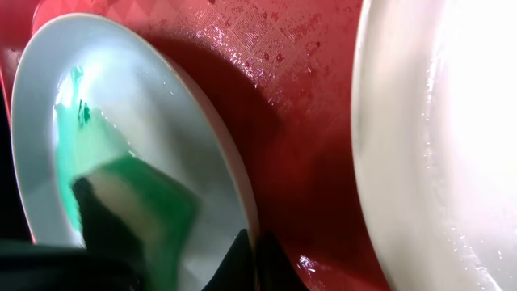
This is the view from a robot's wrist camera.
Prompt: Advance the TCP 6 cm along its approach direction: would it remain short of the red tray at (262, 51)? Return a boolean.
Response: false

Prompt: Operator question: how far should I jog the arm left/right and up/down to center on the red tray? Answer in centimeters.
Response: 0.2 right / 6.3 up

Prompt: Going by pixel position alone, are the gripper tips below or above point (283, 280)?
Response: above

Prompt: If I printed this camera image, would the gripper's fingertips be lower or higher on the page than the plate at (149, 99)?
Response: lower

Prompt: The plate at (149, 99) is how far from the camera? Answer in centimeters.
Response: 11.5

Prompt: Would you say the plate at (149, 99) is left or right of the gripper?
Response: left

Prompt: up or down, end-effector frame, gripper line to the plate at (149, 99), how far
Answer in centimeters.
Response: 4.1 up

